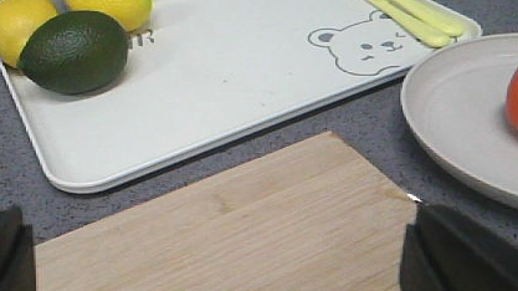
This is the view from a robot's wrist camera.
> The white tray at (249,47) and the dark green fruit at (75,54): which one is farther from the gripper's fingertips?
Options: the white tray | the dark green fruit
the white tray
> For the plate at (454,91) to reach the white tray at (249,47), which vertical direction in the image does it need to move?
Options: up | down
up
> Can you confirm whether the plate at (454,91) is to the right of the gripper?
Options: No | Yes
Yes
> Is 700 millimeters of forward travel enough to carry the fingertips beyond the point where they line up with the plate at (454,91)?
Options: No | Yes
Yes
